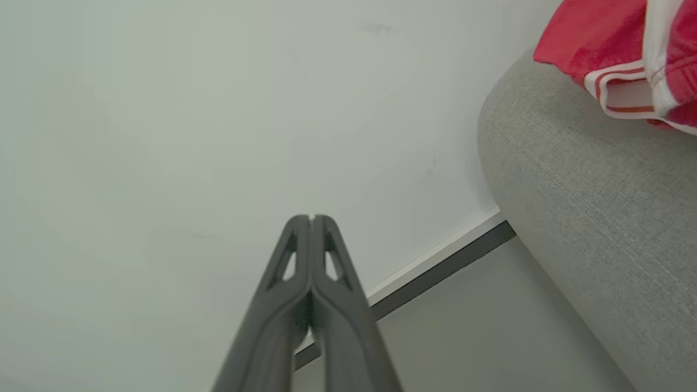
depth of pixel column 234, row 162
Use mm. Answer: It's 604mm away.
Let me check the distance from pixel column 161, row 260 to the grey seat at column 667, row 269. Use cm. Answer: About 67.7cm.
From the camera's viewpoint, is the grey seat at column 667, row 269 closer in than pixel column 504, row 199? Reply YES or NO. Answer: YES
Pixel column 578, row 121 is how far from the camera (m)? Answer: It's 0.314m away.
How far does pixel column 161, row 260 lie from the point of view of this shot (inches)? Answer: It's 26.7in away.
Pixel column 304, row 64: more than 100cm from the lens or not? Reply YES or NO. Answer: NO
